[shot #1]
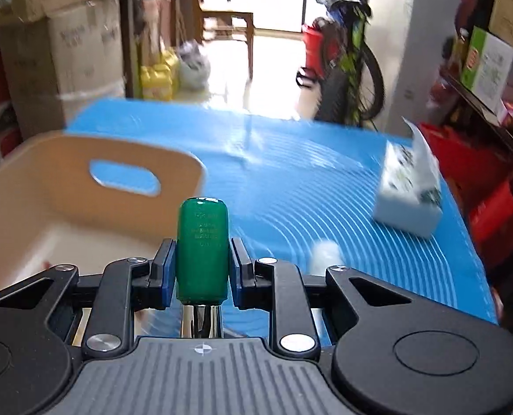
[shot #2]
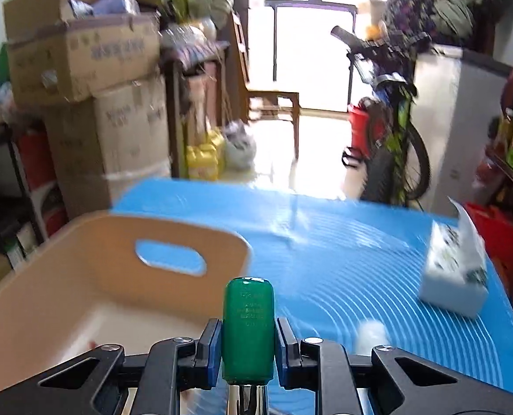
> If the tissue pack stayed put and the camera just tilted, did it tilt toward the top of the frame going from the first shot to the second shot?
yes
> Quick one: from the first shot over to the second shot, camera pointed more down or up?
up
